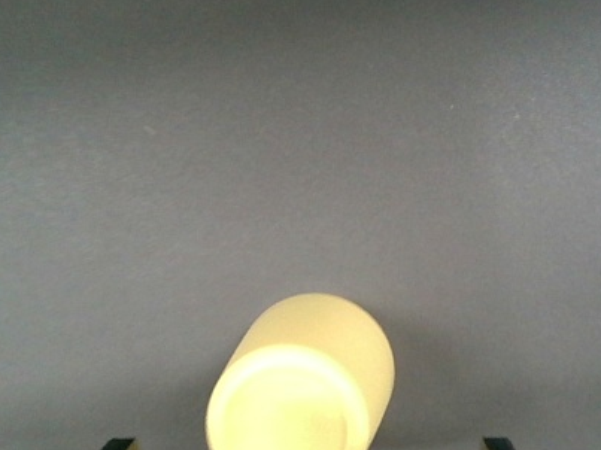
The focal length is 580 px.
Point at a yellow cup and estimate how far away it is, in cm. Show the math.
Pixel: (300, 395)
Edges: (228, 364), (372, 436)
Size in pixels = sqrt((372 - 228)^2 + (436 - 364)^2) = 161 px
Real size ≈ 5.7 cm
Distance from the camera = focal length * real size / size in pixels = 580 * 5.7 / 161 = 20.5 cm
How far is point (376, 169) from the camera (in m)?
0.277
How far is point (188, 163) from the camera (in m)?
0.282
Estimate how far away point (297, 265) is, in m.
0.281
